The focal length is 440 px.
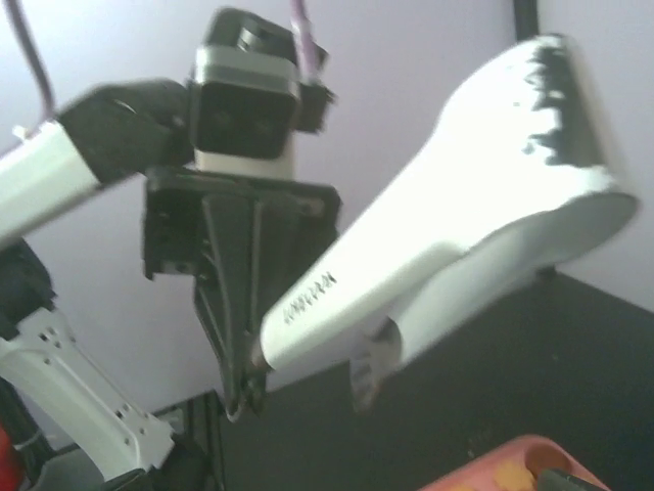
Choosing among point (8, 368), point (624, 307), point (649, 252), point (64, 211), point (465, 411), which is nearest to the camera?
point (64, 211)

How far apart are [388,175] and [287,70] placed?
1.992 feet

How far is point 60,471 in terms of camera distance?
70.0 centimetres

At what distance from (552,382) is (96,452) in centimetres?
58.0

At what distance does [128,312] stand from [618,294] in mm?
850

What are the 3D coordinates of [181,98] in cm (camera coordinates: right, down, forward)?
(-9.8, -9.9, 29.9)

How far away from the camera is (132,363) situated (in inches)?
29.86

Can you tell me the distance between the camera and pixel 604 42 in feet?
2.145

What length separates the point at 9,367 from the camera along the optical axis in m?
0.400

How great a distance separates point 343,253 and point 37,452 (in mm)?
825

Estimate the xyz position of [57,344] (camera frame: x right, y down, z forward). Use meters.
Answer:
(-0.255, 0.093, 0.420)

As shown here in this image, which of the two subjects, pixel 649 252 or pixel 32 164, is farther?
pixel 649 252

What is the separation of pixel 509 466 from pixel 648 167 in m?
0.485

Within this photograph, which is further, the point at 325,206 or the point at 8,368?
the point at 8,368

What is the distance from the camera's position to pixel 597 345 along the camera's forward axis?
67.0 cm

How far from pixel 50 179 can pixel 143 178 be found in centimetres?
37.0

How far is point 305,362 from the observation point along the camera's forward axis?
81.5 centimetres

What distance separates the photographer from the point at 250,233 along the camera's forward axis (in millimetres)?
203

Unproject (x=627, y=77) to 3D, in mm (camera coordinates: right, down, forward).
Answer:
(443, -247, 635)

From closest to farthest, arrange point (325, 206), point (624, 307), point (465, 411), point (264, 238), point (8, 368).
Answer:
1. point (264, 238)
2. point (325, 206)
3. point (8, 368)
4. point (465, 411)
5. point (624, 307)

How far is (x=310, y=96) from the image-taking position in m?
0.201

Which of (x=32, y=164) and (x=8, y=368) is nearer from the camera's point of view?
(x=32, y=164)

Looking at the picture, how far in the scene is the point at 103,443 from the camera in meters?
0.427
